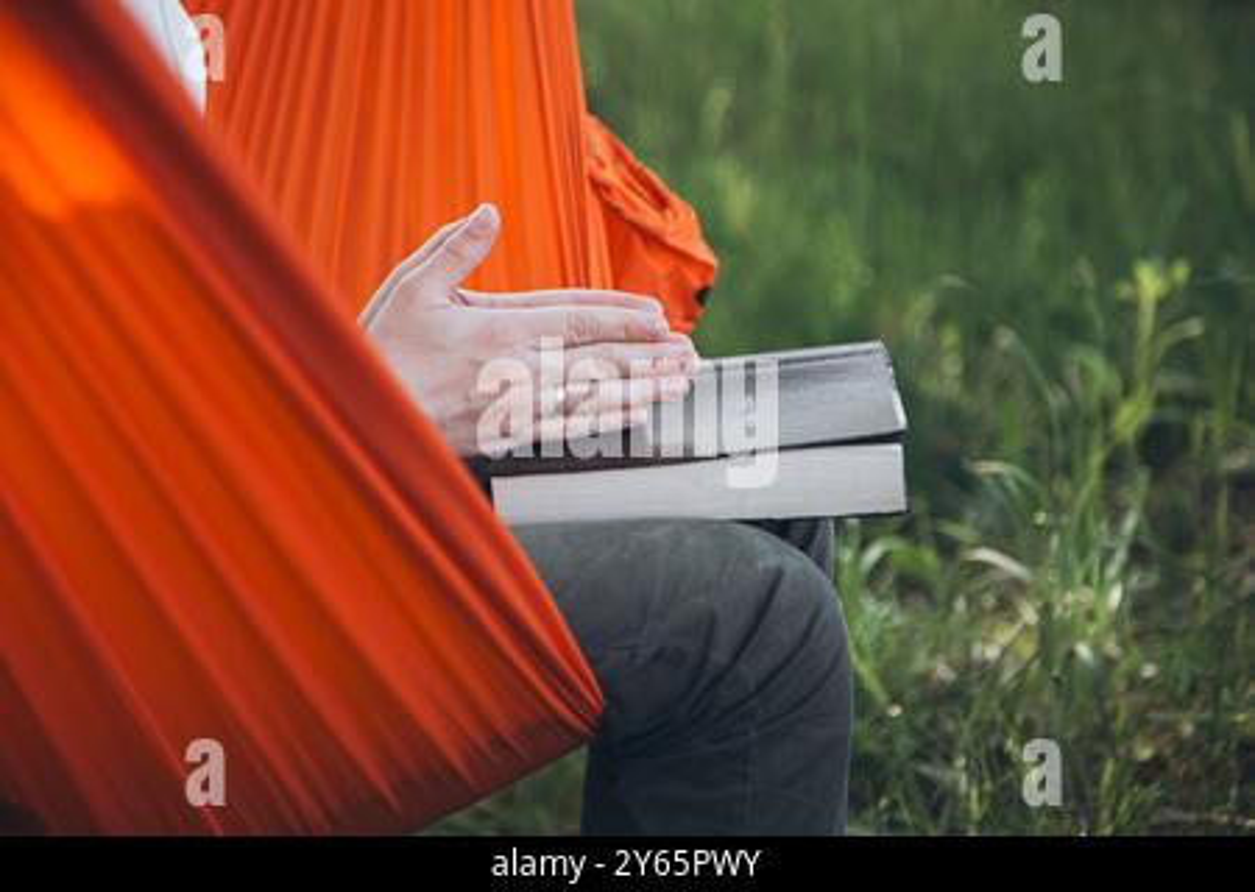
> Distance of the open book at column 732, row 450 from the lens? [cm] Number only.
158.9
